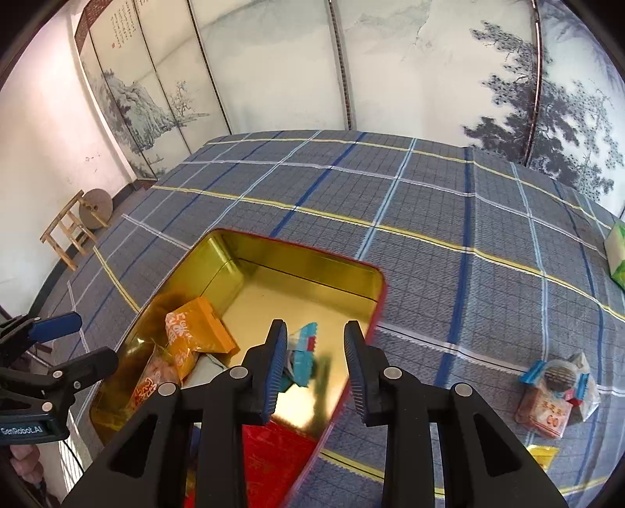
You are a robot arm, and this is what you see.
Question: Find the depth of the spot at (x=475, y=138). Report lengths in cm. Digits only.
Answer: 43.0

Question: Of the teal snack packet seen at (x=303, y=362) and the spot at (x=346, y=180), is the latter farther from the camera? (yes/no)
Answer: Yes

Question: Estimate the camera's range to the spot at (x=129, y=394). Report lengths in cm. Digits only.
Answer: 15.5

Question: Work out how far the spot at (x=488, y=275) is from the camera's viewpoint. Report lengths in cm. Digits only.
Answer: 18.9

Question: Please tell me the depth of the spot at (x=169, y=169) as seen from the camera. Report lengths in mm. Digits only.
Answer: 1283

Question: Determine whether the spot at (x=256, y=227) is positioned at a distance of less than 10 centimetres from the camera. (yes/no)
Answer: No

